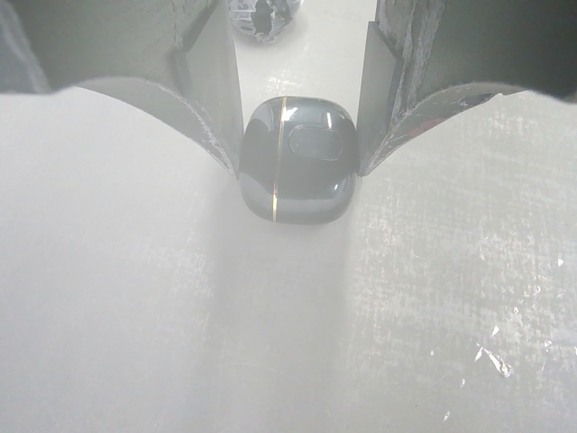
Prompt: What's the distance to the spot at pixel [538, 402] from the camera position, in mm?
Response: 117 millimetres

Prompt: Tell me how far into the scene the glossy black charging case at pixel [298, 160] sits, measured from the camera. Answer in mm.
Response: 128 millimetres

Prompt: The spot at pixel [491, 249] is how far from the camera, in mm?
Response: 138 millimetres

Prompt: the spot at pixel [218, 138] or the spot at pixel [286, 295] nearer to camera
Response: The spot at pixel [218, 138]

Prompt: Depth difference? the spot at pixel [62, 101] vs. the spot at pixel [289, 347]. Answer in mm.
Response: 43 millimetres

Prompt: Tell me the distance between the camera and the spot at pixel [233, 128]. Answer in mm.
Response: 119 millimetres

